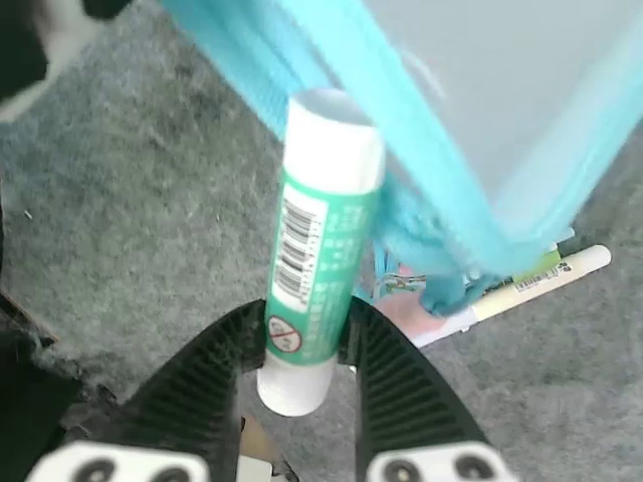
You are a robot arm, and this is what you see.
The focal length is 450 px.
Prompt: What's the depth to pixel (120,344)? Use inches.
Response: 9.7 in.

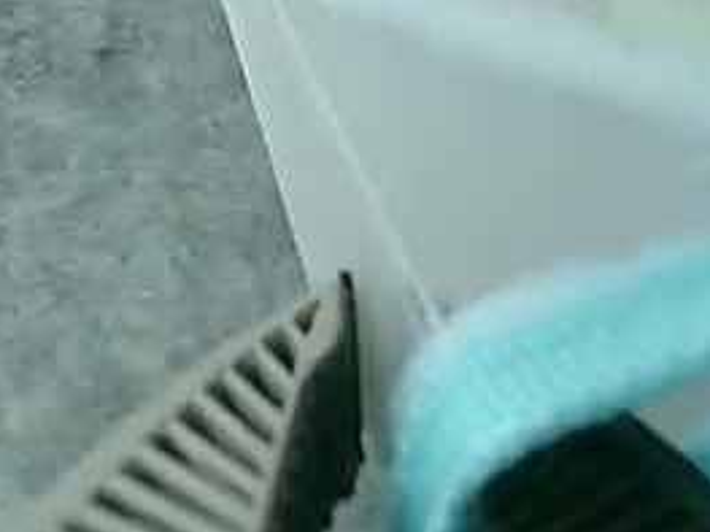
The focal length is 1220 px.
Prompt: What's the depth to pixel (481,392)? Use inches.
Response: 4.0 in.

